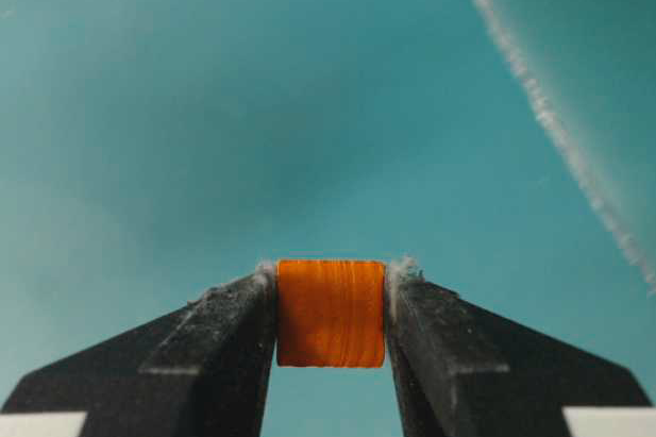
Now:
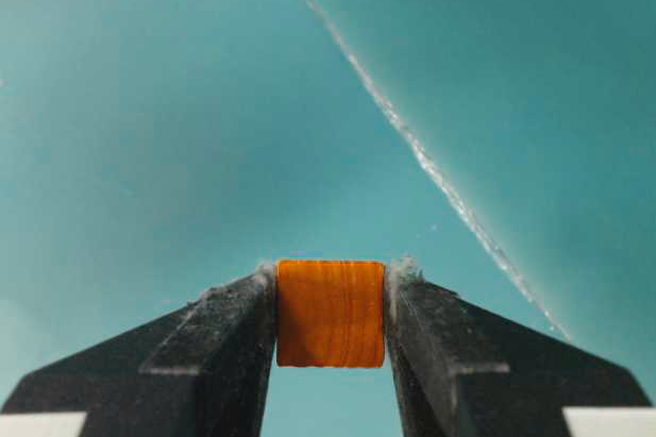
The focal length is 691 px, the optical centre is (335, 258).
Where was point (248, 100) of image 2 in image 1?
[365, 35]
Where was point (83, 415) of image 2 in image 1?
on the gripper
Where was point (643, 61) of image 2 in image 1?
out of view
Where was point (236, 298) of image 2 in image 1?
on the gripper
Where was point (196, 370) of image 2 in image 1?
on the gripper
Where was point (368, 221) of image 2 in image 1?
[476, 167]
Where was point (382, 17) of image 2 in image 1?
out of view
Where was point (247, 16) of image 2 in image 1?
out of view
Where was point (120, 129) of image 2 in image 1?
[235, 52]
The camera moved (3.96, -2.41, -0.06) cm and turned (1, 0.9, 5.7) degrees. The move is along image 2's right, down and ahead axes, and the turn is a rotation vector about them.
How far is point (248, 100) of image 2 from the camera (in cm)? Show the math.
Same point in image 1: (365, 35)
Lens distortion: small
Without the rotation = (365, 35) rotated by (-1, -0.9, -5.7) degrees = (332, 47)
Parallax in x = 332 − 248 = 84 px
Pixels from centre = 332 − 335 = -3 px
Depth = (focal length × move right − pixels from centre × move ahead) ÷ parallax = (691 × 3.96 − (-3) × (-0.06)) ÷ 84 = (2736.36 − 0.18) ÷ 84 = 2736.18 ÷ 84 = 32.6 cm
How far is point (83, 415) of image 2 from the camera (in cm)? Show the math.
Same point in image 1: it moves with the camera, so can't triangulate
Depth by eye ≈ 7.8 cm
